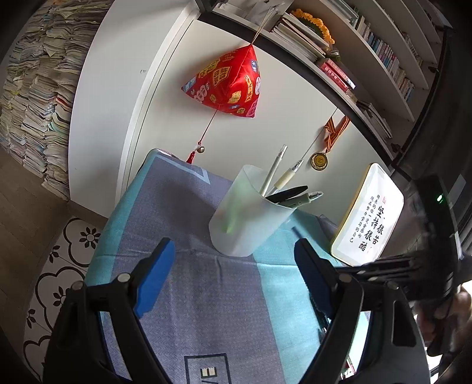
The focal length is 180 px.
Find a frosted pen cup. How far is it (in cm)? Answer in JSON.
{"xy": [244, 218], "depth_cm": 18.4}
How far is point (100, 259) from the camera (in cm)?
12.0
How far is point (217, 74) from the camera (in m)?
0.309
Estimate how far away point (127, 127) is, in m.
0.408
